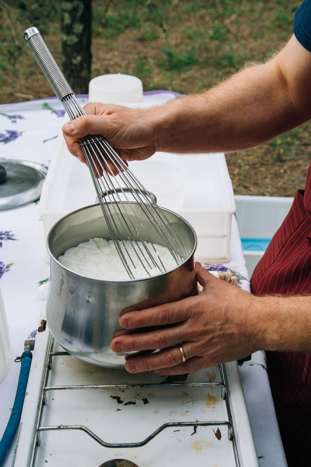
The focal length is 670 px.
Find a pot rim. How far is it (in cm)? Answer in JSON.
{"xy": [121, 281], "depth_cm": 83.3}
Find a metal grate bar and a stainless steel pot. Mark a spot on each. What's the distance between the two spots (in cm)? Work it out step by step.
Metal grate bar: pixel (132, 443), depth ≈ 86.7 cm
Stainless steel pot: pixel (106, 299), depth ≈ 85.7 cm
Offset across the image ≈ 19.1 cm
Depth offset = 86.7 − 85.7 = 1.0 cm
Total distance = √(offset across the image² + depth offset²) = √(19.1² + 1.0²) = 19.1 cm
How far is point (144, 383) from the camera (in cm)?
95.4
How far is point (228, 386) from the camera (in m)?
0.946
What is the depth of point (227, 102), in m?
1.329
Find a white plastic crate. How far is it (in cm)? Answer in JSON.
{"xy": [195, 195], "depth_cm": 139.9}
